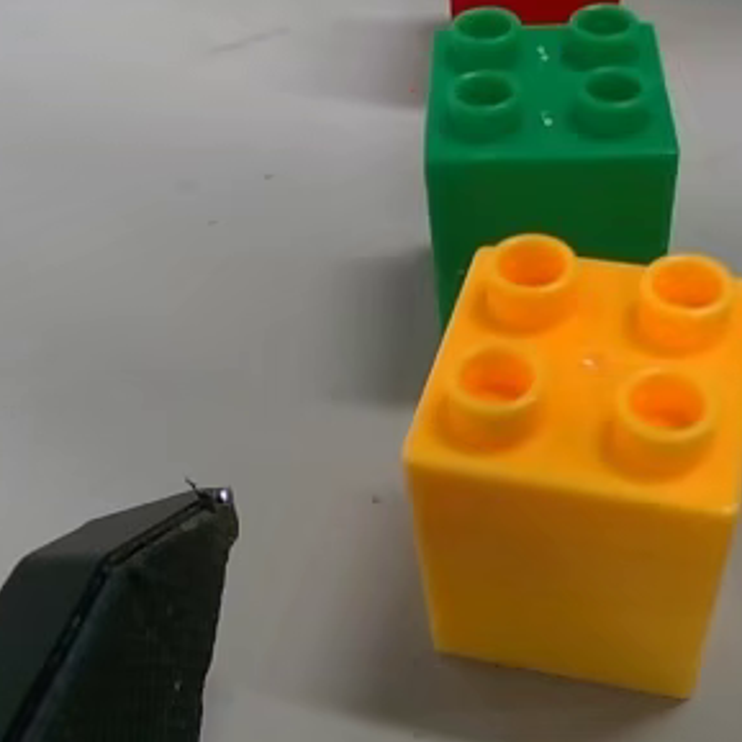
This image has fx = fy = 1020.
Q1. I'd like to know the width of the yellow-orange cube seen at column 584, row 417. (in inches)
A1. Best guess: 1.2 in.

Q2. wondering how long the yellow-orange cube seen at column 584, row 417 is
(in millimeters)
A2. Probably 45 mm.

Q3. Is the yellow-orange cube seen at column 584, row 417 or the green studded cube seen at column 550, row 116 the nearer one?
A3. the yellow-orange cube

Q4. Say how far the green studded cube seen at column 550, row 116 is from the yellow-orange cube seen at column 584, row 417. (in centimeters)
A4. That's roughly 5.6 cm.

